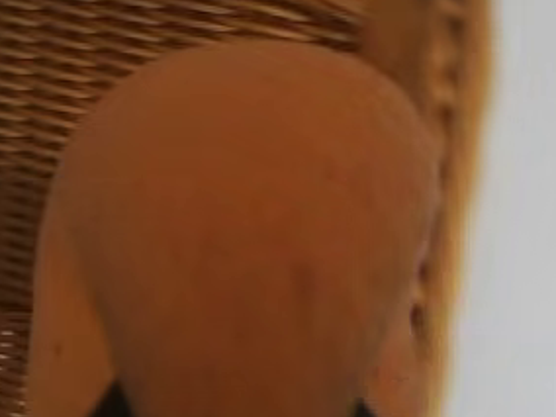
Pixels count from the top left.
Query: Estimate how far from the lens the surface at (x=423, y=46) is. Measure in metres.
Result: It's roughly 0.226 m from the lens.
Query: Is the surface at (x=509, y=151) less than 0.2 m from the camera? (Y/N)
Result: N
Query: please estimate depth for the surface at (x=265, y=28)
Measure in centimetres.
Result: Maybe 30.7 cm.
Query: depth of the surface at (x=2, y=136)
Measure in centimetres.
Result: The camera is 33.0 cm from the surface at (x=2, y=136).
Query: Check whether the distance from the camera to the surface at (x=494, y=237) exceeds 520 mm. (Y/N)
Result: N
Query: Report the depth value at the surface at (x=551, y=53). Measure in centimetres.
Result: Its depth is about 30.4 cm.
